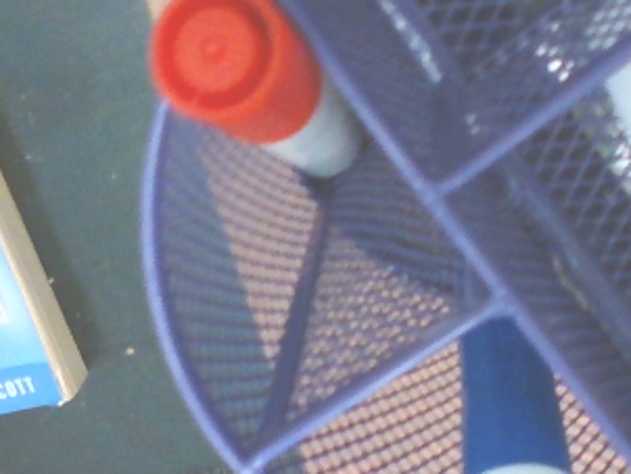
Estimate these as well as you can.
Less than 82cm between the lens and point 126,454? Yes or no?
Yes
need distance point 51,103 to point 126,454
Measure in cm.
They're about 18.7cm apart.
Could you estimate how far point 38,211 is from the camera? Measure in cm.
It's 59.5cm away.
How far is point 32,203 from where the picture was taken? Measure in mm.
Around 594mm.
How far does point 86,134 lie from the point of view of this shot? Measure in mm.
Approximately 579mm.
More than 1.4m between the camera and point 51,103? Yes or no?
No
